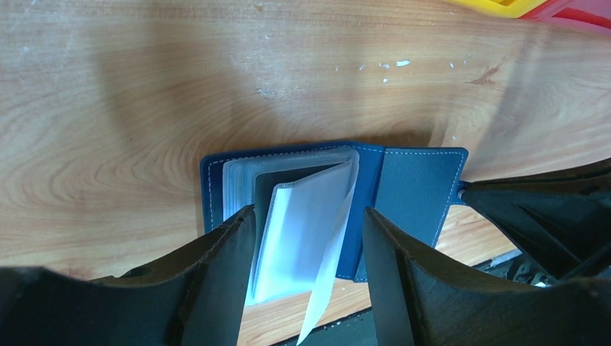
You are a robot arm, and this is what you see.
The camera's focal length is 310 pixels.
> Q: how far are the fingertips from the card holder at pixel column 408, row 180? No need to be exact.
72 millimetres
